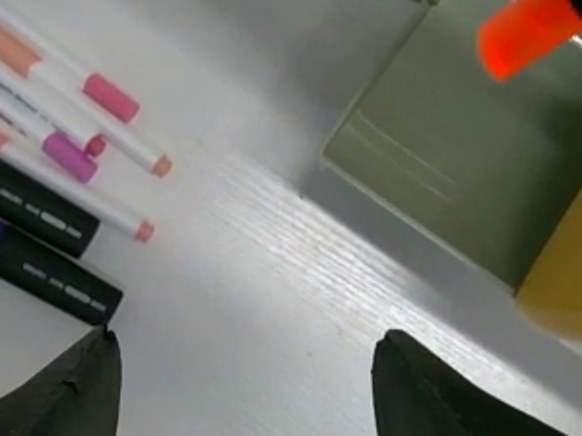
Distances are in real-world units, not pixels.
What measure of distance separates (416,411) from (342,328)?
1.003 ft

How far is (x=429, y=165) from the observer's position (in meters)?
0.42

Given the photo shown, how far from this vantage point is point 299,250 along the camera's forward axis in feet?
1.37

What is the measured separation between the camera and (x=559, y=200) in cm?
42.0

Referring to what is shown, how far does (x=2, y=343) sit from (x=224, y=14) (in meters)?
0.22

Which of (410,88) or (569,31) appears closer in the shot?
(569,31)

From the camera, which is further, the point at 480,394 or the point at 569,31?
the point at 569,31

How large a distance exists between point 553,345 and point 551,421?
4.1 centimetres

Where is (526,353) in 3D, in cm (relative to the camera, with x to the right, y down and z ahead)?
(12.9, 7.4, 42.1)

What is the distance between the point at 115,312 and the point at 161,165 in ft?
0.28

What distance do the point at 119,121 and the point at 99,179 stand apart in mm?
33

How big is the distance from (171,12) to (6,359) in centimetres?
21.0

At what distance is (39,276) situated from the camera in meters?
0.40

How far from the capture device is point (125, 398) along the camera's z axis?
407 millimetres

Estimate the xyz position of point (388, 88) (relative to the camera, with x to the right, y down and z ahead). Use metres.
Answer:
(0.054, -0.071, 0.425)

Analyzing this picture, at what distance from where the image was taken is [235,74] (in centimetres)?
42.1

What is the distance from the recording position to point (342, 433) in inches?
16.25

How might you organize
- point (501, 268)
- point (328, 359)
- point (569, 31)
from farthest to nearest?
point (328, 359), point (501, 268), point (569, 31)

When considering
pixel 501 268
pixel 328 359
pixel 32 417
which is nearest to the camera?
pixel 32 417

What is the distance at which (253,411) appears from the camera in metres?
0.41

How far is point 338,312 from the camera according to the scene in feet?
1.37

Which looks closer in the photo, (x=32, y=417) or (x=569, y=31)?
(x=32, y=417)

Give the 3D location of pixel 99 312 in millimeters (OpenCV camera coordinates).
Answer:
(-101, 50, 399)
